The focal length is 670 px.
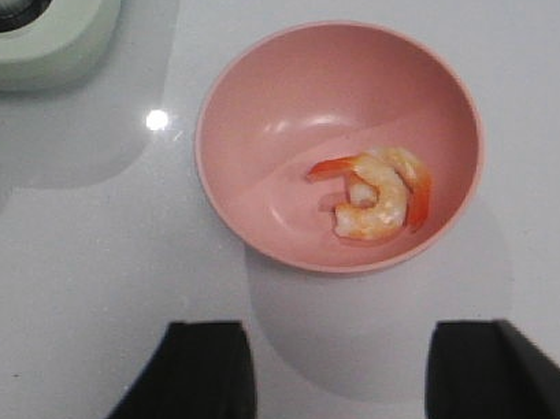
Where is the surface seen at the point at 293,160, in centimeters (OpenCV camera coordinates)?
(0.7, -2.6, 36.6)

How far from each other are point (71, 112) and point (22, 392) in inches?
6.10

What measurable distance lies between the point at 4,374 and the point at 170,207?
0.369ft

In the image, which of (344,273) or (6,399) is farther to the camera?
(6,399)

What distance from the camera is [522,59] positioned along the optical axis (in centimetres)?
39.6

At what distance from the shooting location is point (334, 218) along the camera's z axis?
351 mm

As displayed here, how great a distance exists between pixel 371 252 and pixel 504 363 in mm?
241

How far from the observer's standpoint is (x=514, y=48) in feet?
1.312

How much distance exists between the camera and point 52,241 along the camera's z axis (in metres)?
0.364

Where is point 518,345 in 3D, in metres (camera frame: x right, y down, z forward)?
(0.035, 0.020, 0.099)

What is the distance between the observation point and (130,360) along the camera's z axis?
337 millimetres

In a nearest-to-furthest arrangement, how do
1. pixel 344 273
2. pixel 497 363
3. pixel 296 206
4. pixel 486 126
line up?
1. pixel 497 363
2. pixel 344 273
3. pixel 296 206
4. pixel 486 126

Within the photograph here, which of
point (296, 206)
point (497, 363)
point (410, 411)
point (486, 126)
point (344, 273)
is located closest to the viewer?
point (497, 363)

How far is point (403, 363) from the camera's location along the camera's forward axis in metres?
0.328

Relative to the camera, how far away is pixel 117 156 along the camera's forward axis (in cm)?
38.3

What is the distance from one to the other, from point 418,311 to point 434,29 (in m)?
0.180

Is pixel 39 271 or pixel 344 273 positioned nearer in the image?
pixel 344 273

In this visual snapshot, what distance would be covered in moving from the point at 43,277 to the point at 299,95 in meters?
0.163

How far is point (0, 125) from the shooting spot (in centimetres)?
39.4

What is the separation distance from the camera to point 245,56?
33.5 cm

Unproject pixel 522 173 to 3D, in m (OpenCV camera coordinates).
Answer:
(0.134, -0.020, 0.366)

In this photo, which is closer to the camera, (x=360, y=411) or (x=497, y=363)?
(x=497, y=363)

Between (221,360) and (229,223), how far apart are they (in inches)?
7.83
